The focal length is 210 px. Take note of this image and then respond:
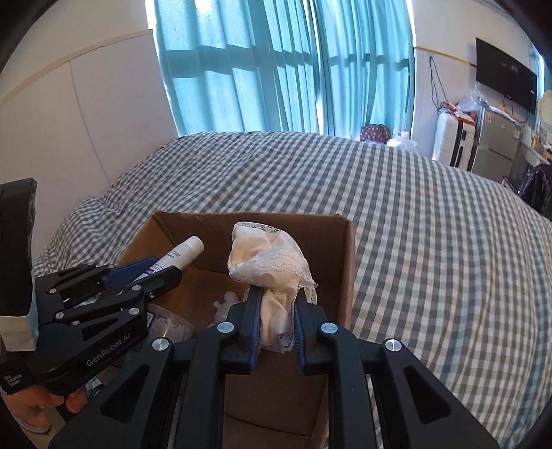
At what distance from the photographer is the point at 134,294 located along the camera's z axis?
111mm

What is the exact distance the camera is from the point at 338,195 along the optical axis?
0.33m

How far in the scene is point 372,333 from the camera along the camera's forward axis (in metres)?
0.19

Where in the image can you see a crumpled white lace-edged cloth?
[269, 262]

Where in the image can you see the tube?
[183,254]

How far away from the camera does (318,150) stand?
1.387ft

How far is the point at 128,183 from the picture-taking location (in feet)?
1.65

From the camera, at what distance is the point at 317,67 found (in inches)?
61.01

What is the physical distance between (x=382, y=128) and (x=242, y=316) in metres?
2.16

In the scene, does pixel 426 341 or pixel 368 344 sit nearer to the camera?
pixel 368 344

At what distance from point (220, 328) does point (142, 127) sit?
783 millimetres

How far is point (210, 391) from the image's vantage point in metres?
0.04

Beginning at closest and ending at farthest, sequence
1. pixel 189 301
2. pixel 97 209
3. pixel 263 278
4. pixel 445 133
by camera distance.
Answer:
pixel 263 278 < pixel 189 301 < pixel 97 209 < pixel 445 133

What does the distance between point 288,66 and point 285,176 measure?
1.38 m

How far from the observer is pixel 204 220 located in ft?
0.68

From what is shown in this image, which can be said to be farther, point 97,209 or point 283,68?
point 283,68

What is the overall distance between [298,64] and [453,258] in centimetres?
177.7

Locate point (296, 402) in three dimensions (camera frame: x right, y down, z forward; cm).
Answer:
(2.0, 16.3, 15.5)

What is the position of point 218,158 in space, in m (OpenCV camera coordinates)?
(-0.145, -0.189, 0.508)
